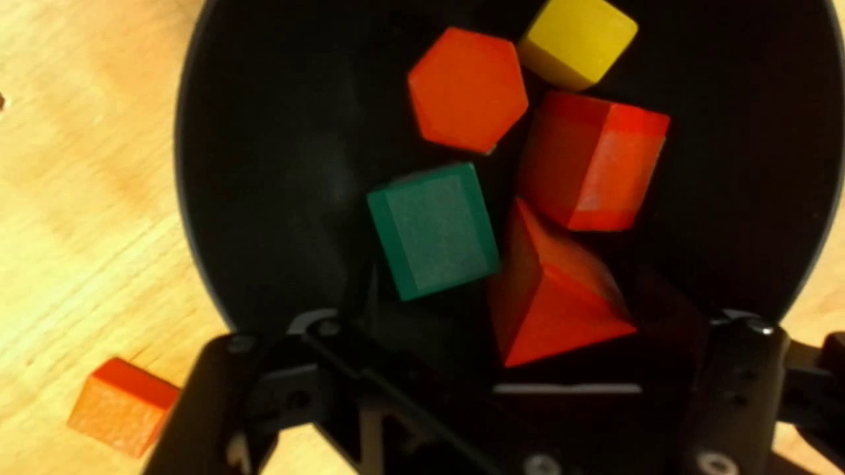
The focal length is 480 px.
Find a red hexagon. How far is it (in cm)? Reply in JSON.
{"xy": [469, 90], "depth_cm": 14.9}
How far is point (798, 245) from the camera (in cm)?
13.6
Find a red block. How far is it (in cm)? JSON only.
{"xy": [598, 165], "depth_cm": 14.6}
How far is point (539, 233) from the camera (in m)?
0.157
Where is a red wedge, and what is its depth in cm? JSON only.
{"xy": [561, 317], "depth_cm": 14.7}
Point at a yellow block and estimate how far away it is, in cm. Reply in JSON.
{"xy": [581, 39], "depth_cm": 15.0}
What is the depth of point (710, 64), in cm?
14.7
